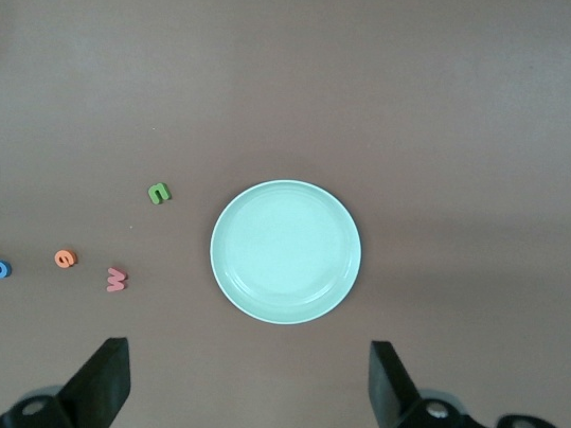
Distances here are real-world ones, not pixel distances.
Prompt: The spot at (525, 324) and the spot at (539, 286): distance? Tell me briefly.
Response: About 5.8 cm, straight-line.

Prompt: From the spot at (421, 54), how far is the spot at (431, 307)? Tell me briefly.
Response: 34.1 cm or so.

Prompt: What is the depth value of the spot at (431, 307)? Answer in a sentence.
Response: Its depth is about 58.0 cm.

